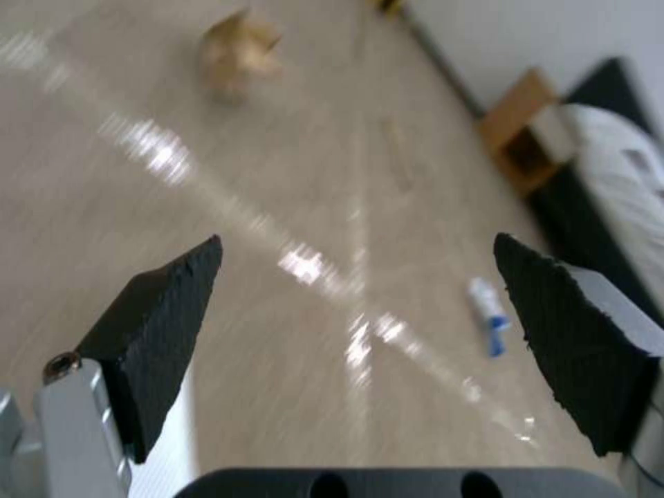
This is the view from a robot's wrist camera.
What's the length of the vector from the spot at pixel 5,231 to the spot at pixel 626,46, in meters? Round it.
About 3.04 meters
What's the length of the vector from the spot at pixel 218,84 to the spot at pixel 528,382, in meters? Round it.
About 1.00 meters
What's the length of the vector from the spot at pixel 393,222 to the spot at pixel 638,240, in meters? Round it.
About 1.57 meters
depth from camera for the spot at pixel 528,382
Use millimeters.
About 980 millimeters
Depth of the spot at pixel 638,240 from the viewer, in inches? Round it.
About 64 inches
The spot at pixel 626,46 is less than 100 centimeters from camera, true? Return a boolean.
False
